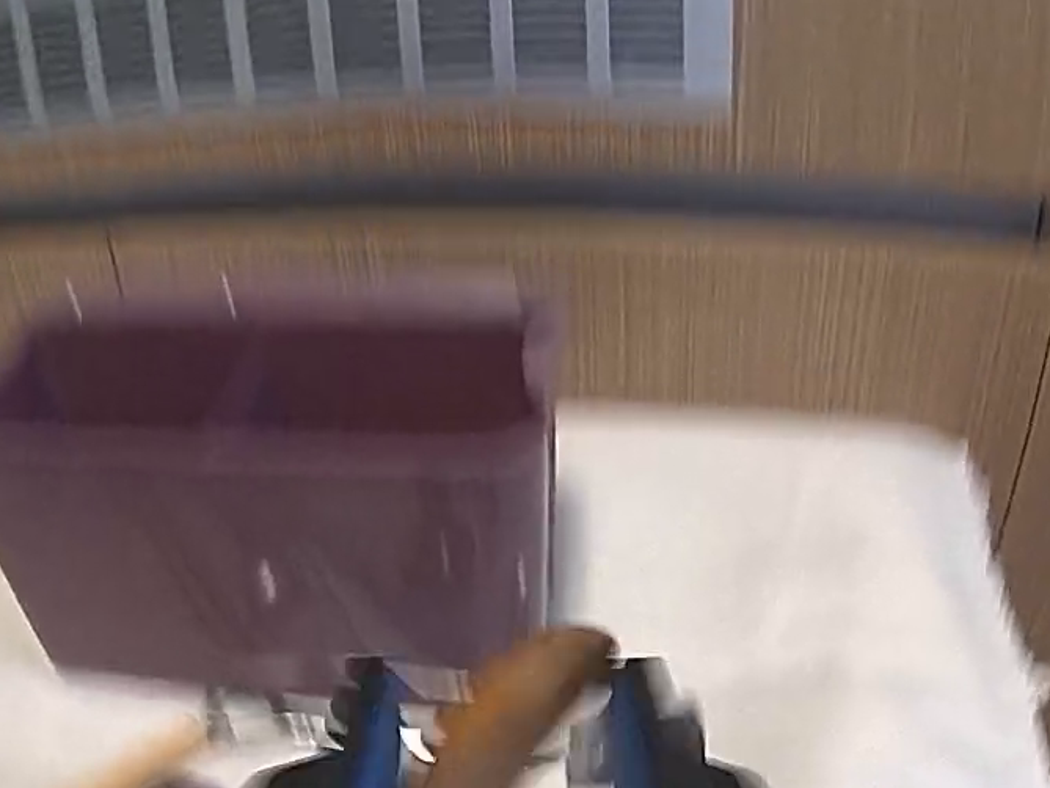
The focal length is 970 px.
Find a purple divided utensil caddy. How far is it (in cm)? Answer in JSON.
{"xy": [207, 492], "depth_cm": 25.7}
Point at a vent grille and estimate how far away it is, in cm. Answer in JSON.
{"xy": [539, 2], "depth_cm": 35.2}
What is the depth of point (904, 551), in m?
0.32
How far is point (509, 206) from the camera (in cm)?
40.5
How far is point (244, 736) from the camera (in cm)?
28.1
